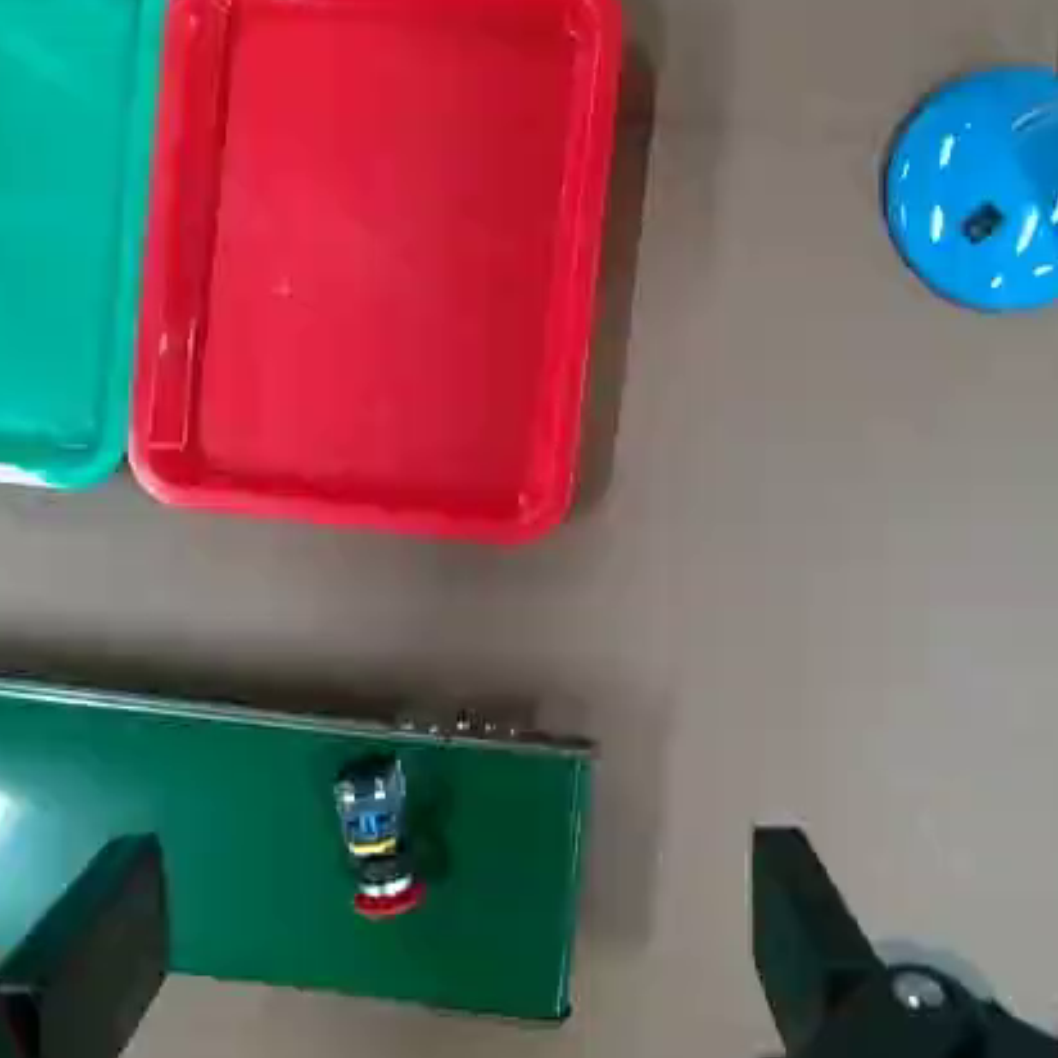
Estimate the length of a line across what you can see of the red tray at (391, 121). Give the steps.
Real size ≈ 26.0 cm
Edges: (151, 217), (596, 259)
Size in pixels = √((596 - 151)² + (259 - 217)²) = 447 px
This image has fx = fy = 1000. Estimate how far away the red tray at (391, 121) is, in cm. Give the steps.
Depth = focal length · real size / size in pixels = 1000 · 26.0 / 447 = 58.2 cm
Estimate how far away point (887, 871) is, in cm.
60.8
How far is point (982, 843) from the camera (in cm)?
60.5
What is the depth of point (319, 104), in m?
0.60
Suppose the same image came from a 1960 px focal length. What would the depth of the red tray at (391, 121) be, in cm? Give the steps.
Depth = focal length · real size / size in pixels = 1960 · 26.0 / 447 = 114.0 cm
